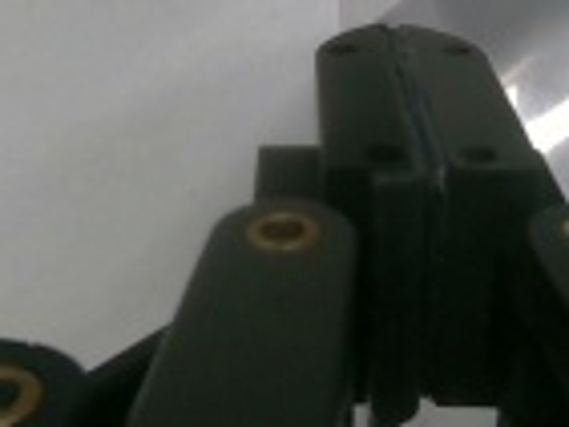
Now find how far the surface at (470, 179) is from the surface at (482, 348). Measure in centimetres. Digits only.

2

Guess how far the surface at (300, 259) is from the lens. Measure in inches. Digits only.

3

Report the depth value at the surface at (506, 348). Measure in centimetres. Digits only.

9

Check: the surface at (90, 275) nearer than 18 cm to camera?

Yes.

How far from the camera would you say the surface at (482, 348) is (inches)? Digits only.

4

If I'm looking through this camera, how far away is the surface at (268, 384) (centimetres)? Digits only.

6

